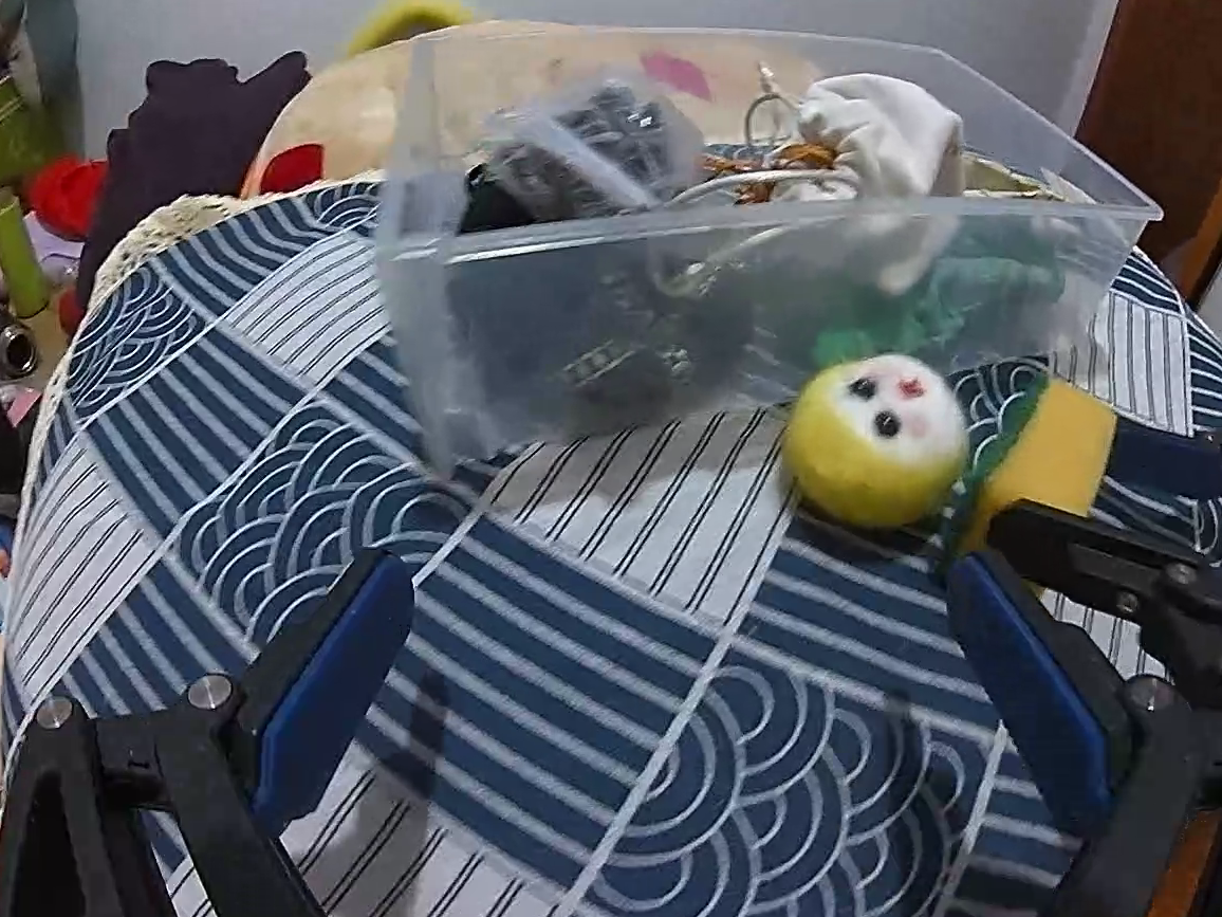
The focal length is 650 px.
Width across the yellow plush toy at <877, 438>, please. around 4.6 centimetres
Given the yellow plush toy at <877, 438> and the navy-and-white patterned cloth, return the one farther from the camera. the yellow plush toy
